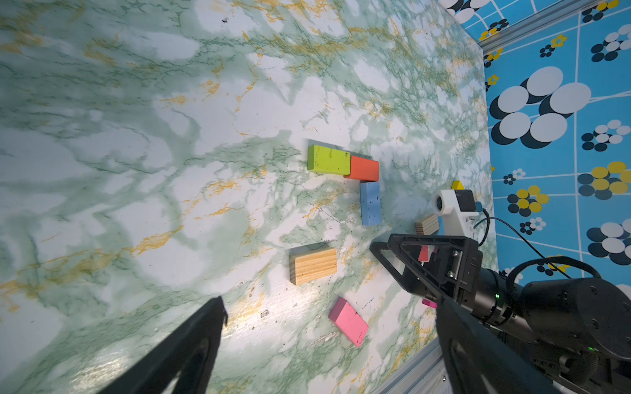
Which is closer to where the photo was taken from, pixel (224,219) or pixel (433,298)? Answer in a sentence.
Checking pixel (224,219) against pixel (433,298), the one with less depth is pixel (224,219).
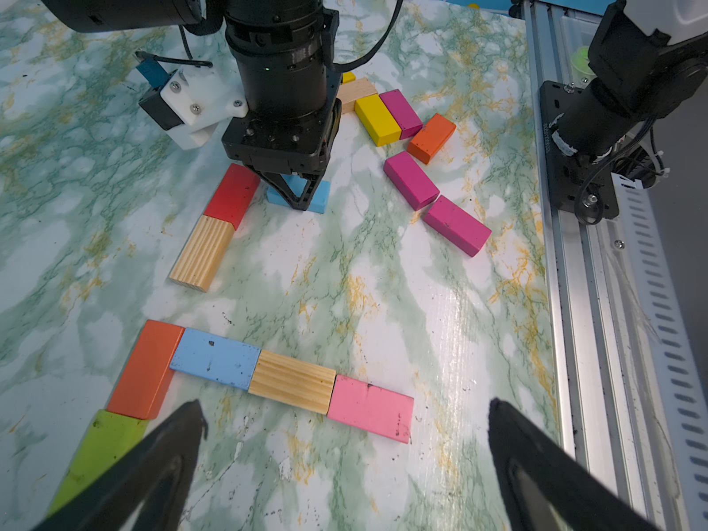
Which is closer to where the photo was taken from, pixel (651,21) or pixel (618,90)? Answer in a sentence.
Checking pixel (651,21) against pixel (618,90), the one with less depth is pixel (651,21).
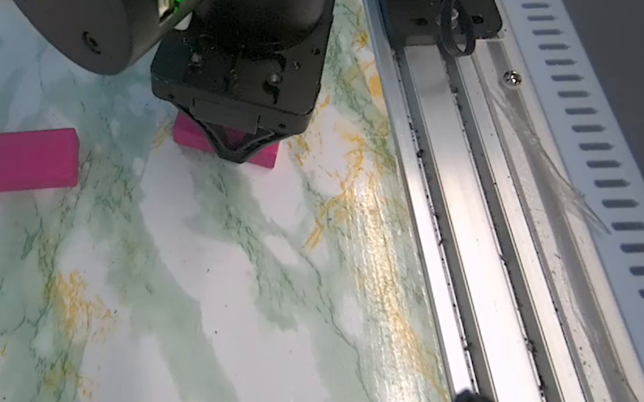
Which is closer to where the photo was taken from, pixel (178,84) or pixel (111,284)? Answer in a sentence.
Checking pixel (178,84) against pixel (111,284), the one with less depth is pixel (178,84).
